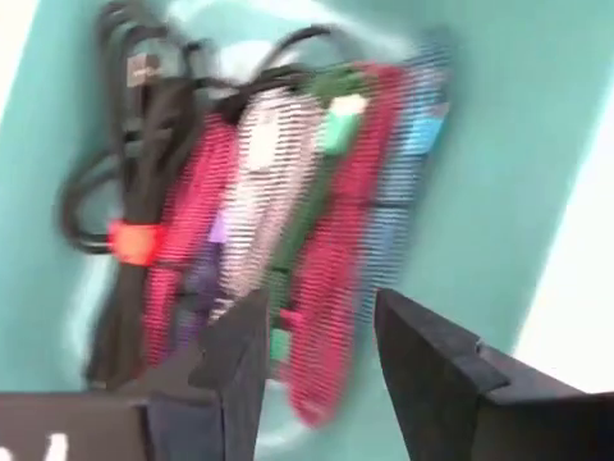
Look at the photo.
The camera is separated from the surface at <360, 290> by 7.6 in.
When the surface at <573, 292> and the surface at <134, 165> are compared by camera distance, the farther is the surface at <573, 292>.
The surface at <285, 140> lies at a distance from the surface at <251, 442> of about 4.9 in.
